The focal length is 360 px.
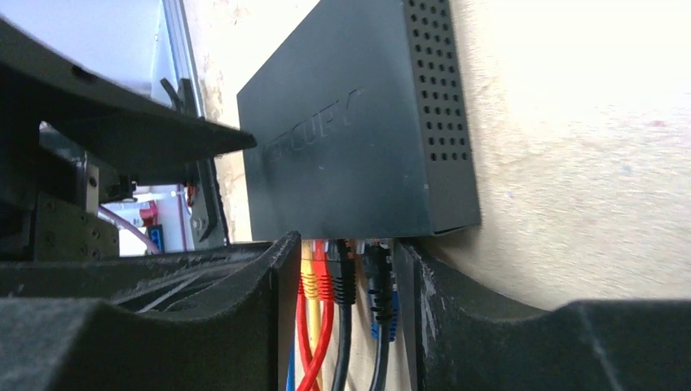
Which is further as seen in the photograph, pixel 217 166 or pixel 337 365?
pixel 217 166

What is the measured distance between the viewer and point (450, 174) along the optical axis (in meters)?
0.112

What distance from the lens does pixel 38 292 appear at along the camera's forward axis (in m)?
0.106

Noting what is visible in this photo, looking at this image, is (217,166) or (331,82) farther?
(217,166)

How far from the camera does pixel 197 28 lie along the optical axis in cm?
40.6

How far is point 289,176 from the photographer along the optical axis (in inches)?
7.12

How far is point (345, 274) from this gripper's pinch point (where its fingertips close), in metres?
0.019

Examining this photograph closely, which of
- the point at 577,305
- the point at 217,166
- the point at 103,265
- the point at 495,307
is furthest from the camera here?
the point at 217,166

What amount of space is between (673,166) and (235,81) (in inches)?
12.04

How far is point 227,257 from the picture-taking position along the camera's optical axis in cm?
15.1

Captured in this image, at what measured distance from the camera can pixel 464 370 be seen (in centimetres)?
6.4

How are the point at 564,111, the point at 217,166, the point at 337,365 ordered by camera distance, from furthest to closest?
the point at 217,166
the point at 337,365
the point at 564,111

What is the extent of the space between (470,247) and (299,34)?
119 millimetres

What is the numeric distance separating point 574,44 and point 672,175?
4.0cm

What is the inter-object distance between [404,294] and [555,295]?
0.048m

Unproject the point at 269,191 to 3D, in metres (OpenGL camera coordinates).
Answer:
(-0.048, 0.005, -0.203)

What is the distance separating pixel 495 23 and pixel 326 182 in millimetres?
85

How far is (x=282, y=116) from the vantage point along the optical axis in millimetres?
182

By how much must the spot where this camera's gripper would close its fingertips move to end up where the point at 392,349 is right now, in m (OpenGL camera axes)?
(0.020, -0.042, -0.014)

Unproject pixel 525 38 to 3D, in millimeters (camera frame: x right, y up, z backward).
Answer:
(50, 47, -101)

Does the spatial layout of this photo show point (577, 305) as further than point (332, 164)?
No

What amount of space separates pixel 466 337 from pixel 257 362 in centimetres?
4.6

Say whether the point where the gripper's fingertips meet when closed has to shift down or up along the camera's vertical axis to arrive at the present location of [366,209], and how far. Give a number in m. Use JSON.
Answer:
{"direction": "up", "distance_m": 0.023}

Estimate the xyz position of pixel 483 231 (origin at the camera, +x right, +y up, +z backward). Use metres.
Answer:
(0.044, -0.010, -0.118)

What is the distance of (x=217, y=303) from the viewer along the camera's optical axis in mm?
74

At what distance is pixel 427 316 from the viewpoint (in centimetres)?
9.2

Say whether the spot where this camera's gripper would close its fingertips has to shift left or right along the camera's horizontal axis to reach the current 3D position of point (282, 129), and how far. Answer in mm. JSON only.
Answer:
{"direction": "left", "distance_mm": 34}
